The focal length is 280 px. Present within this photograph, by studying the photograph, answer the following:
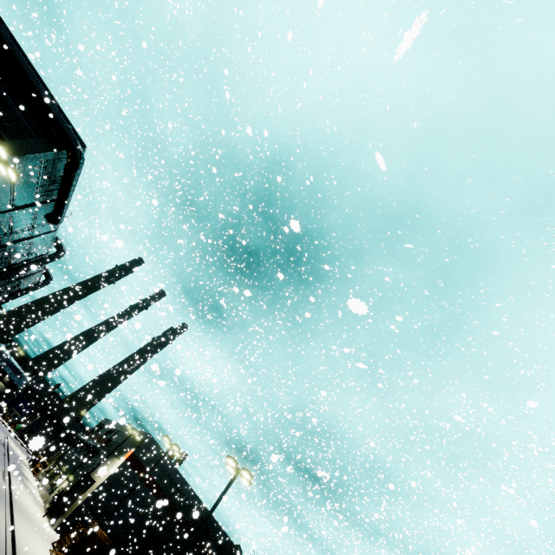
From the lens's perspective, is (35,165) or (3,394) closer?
(35,165)

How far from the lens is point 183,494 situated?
35.6 m

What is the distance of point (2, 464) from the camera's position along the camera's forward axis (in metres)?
30.5

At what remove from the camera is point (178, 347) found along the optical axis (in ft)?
31.2

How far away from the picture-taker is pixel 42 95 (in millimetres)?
17891

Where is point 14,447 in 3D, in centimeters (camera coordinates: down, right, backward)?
(2779, -4292, -4525)

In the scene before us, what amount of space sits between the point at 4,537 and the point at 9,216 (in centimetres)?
2235

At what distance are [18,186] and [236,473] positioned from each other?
25.8m

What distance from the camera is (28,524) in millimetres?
21156

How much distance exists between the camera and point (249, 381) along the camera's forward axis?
35.5 feet

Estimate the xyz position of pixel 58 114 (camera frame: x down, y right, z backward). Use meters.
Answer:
(-10.70, -14.41, -18.27)

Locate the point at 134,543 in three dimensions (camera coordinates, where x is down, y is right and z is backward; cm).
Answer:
(2972, -1595, -3103)

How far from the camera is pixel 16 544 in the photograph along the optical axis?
53.0 ft

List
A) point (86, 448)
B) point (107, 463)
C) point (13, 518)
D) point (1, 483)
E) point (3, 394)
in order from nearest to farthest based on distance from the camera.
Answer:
point (13, 518) < point (1, 483) < point (107, 463) < point (86, 448) < point (3, 394)

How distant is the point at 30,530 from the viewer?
20.6 m

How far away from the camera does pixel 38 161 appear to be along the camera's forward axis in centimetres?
1922

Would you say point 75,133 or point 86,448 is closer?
point 75,133

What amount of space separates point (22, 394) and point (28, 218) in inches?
2846

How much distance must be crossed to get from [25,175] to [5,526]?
23422mm

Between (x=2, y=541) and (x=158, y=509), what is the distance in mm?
21705

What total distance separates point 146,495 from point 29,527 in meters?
14.3

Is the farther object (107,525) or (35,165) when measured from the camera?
(107,525)

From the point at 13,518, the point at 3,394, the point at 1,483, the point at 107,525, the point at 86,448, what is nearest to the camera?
the point at 13,518
